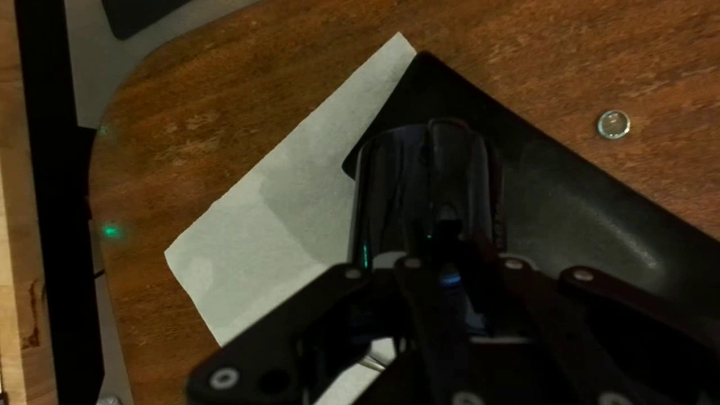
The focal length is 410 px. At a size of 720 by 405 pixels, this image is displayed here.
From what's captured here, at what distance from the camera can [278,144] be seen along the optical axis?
34.6 centimetres

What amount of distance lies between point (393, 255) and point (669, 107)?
0.241m

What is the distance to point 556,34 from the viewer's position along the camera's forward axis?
0.288 metres

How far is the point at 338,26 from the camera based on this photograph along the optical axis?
12.92 inches

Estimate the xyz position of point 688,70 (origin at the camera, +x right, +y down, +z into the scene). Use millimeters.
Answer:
(212, -88, 270)

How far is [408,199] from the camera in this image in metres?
0.159

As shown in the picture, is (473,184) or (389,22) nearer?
(473,184)

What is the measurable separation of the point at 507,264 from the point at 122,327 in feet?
1.295

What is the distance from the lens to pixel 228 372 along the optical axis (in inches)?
3.30

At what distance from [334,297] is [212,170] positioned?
0.945 ft

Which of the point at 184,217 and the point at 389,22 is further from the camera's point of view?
the point at 184,217

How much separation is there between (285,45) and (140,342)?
30.3 cm

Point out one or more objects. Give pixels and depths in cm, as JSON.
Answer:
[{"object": "tray", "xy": [573, 207], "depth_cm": 26.7}, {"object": "mug", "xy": [388, 185], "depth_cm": 16.5}]

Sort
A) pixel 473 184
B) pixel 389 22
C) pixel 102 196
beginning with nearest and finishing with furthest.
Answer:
pixel 473 184 < pixel 389 22 < pixel 102 196

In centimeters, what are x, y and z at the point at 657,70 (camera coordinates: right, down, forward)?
(19.5, -8.9, 27.4)

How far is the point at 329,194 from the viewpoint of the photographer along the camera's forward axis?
1.103 ft

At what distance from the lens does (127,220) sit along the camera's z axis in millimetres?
388

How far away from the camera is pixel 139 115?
38.0 cm
